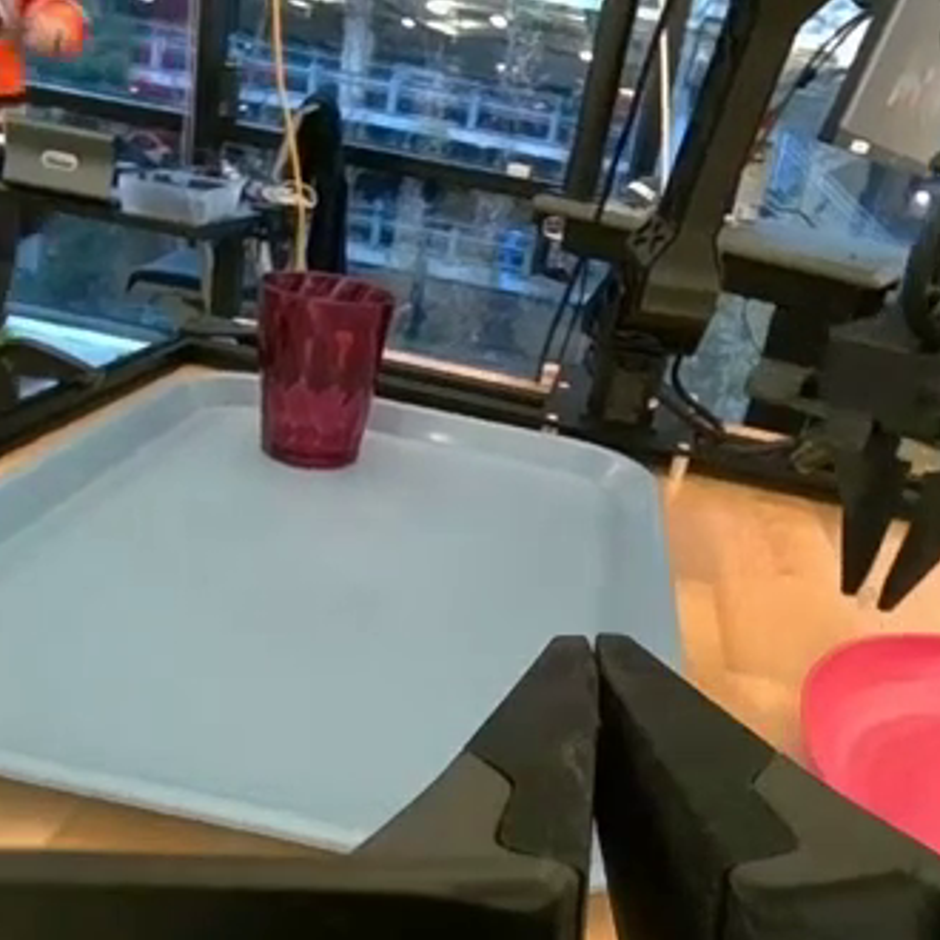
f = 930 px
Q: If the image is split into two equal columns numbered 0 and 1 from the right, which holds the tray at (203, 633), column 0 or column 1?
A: column 1
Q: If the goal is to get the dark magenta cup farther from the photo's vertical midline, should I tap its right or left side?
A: right
